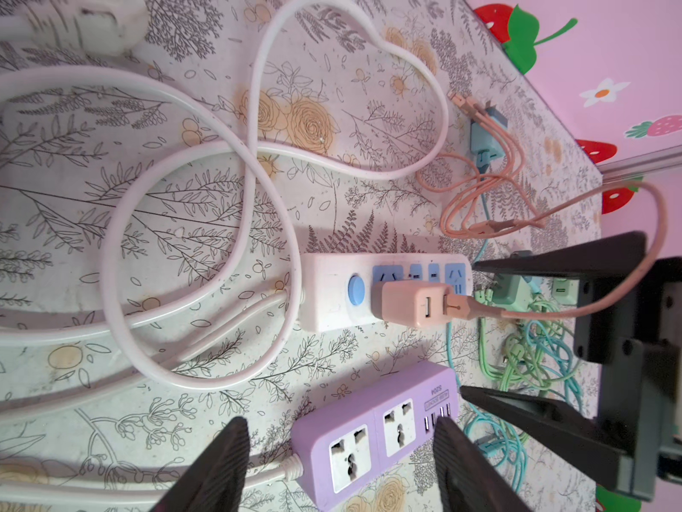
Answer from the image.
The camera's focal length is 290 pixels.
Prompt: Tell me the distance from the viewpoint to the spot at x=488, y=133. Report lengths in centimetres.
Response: 34.0 centimetres

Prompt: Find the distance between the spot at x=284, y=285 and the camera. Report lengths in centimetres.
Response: 21.2 centimetres

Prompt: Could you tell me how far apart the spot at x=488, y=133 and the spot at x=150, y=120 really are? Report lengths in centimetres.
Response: 33.7 centimetres

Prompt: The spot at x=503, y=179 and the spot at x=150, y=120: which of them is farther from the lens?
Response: The spot at x=503, y=179

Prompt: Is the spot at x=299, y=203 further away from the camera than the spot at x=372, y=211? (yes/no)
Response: No

